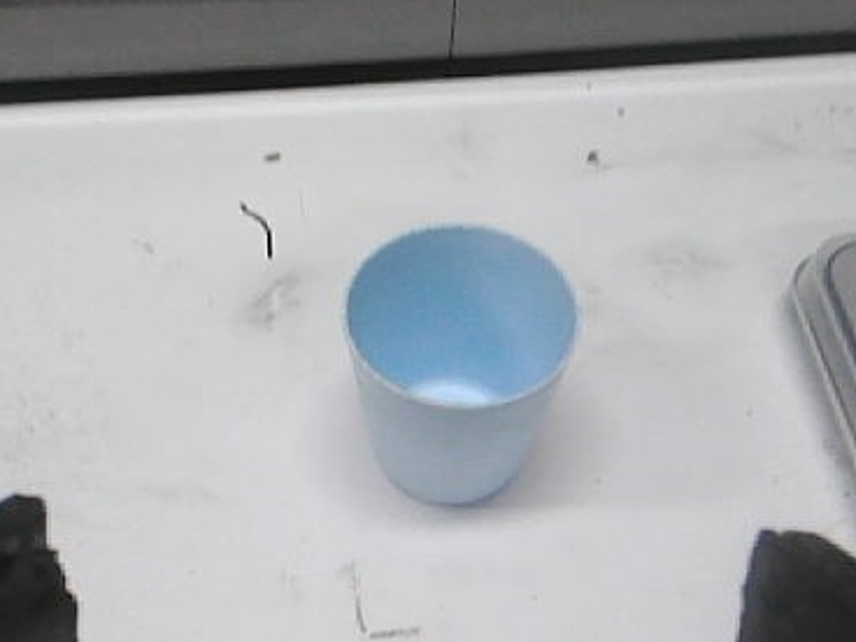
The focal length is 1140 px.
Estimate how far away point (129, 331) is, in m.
0.457
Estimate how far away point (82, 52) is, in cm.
52.3
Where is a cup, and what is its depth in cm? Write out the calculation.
Location: (459, 308)
Edges: (461, 226), (461, 503)
Size in pixels = 503 − 226 = 277 px
True size ≈ 9.8 cm
Depth = focal length × true size / size in pixels = 1140 × 9.8 / 277 = 40.3 cm
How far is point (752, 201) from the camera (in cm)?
51.1
